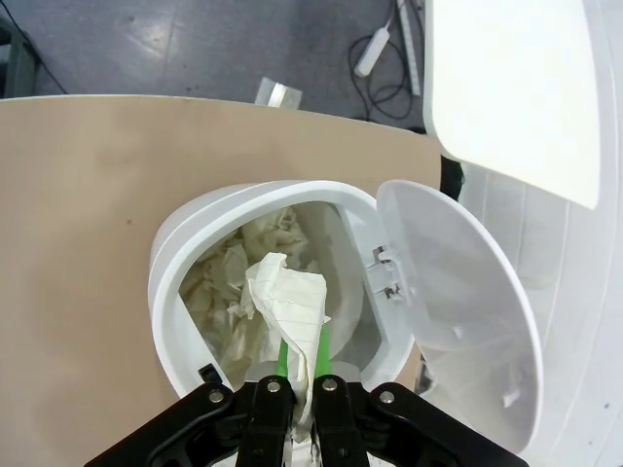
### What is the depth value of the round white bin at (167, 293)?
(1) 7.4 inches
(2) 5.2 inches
(2) 5.2 inches

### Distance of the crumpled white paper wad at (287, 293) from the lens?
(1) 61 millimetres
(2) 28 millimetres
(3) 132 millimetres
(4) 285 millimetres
(3) 132 millimetres

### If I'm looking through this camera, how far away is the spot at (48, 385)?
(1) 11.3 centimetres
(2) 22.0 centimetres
(2) 22.0 centimetres

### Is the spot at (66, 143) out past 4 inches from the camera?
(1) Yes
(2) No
(1) Yes

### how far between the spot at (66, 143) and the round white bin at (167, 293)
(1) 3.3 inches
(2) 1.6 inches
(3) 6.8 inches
(3) 6.8 inches

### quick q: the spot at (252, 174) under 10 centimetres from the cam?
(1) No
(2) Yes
(1) No

